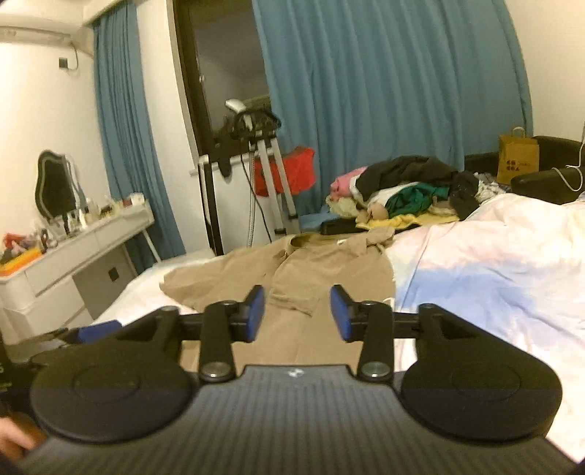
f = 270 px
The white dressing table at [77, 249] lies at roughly 1.1 m from the camera.
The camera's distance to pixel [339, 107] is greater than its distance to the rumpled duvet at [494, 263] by 1.0 m.
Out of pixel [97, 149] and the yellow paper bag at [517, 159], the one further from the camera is pixel [97, 149].
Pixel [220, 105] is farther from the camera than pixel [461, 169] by 0.4 m.
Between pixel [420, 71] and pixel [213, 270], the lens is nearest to pixel [213, 270].
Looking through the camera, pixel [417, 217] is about 1.1 m away.
